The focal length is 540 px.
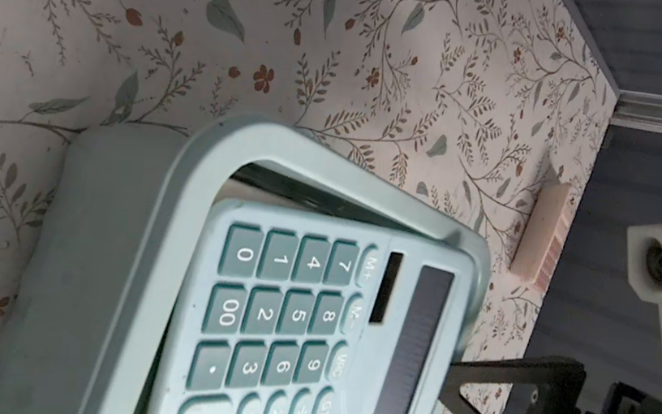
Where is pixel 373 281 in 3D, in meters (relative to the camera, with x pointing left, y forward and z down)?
(-0.019, 0.261, 0.033)

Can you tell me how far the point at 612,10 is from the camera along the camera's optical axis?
0.655 m

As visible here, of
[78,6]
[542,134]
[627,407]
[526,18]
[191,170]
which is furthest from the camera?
[542,134]

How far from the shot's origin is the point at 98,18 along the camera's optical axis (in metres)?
0.261

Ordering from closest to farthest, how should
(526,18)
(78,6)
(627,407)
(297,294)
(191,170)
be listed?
(191,170) → (297,294) → (78,6) → (627,407) → (526,18)

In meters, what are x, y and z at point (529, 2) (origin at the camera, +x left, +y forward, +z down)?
(-0.193, 0.549, -0.188)

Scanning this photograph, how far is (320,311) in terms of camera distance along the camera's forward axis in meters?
0.238

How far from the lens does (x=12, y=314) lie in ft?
0.835

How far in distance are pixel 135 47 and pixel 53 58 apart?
0.138 ft

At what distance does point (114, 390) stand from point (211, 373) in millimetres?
55

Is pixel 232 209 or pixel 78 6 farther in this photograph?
pixel 78 6

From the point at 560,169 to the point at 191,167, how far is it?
0.646m

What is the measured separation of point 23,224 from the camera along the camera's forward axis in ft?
0.851

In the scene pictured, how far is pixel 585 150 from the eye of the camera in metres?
0.750

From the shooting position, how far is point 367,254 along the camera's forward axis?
0.254 meters

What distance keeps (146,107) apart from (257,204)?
12.3 cm

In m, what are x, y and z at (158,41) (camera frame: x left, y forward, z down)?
(0.093, 0.286, -0.083)

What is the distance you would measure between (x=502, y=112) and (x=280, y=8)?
30.9 centimetres

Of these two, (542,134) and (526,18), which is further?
(542,134)

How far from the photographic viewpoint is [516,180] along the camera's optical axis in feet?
2.069

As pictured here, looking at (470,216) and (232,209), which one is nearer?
(232,209)

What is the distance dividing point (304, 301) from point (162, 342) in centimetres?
6.1

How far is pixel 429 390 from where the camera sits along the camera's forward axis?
0.296 m
